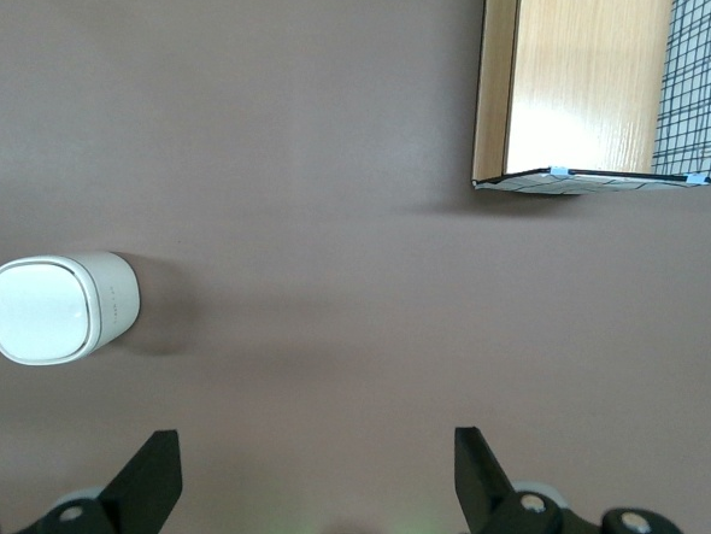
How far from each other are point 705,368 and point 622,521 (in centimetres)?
75.2

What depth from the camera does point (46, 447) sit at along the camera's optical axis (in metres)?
0.71

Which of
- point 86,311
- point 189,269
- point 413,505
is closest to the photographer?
point 86,311

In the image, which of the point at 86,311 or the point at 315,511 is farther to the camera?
the point at 315,511

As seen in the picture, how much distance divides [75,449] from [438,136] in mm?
717

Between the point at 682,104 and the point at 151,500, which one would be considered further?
the point at 682,104

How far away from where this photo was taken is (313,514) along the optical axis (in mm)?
717

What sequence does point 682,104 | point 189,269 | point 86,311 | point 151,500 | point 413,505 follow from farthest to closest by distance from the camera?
1. point 413,505
2. point 189,269
3. point 86,311
4. point 682,104
5. point 151,500

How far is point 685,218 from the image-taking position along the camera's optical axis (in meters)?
0.65

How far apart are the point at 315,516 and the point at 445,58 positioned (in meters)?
0.70

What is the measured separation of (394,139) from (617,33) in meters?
0.28

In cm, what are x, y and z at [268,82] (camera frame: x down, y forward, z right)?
(-25.2, 63.0, -11.9)

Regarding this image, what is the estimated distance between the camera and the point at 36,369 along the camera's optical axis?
691 mm

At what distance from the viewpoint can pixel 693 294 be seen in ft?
2.17

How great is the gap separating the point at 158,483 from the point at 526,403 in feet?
2.15

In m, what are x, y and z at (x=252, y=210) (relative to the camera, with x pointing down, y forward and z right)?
(-0.080, 0.655, -0.146)

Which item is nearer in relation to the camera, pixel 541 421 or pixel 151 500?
pixel 151 500

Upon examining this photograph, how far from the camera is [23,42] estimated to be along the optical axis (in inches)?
24.73

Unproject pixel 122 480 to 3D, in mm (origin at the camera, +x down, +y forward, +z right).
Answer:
(51, 109, -56)

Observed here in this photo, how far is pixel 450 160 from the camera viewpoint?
0.64 m

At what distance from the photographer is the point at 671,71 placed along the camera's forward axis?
464mm

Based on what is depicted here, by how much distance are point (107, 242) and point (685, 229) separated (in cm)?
82.1

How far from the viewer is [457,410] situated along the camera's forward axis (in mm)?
690
